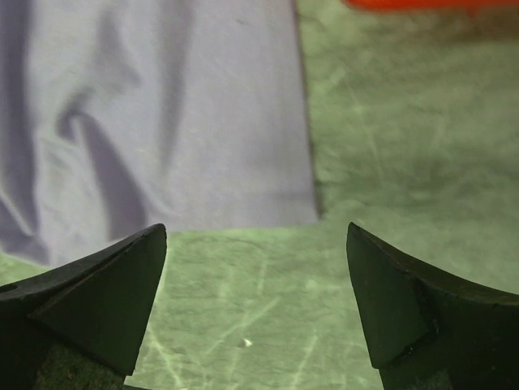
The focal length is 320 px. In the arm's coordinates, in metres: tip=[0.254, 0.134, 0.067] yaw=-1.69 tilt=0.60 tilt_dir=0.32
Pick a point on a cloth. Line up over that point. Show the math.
Cloth: pixel (150, 111)
Where the gripper would land: (283, 195)
Offset right in the image ≈ -0.088 m
Offset up in the image ≈ 0.050 m
Image right, in the arm's axes = (cos(yaw), sin(yaw)) = (cos(-1.69), sin(-1.69)) = (-0.119, -0.993)
Image up, in the arm's axes = (-sin(yaw), cos(yaw)) = (0.993, -0.119)
Move = offset right × image right + offset up × image up = -0.088 × (-0.119, -0.993) + 0.050 × (0.993, -0.119) = (0.060, 0.081) m
Goal = tip + move = (0.254, 0.134) + (0.060, 0.081) = (0.314, 0.215) m
Distance to move = √(0.060² + 0.081²) = 0.101 m
Lined up to begin with (within 0.02 m)? 0.101 ≥ 0.02, so no
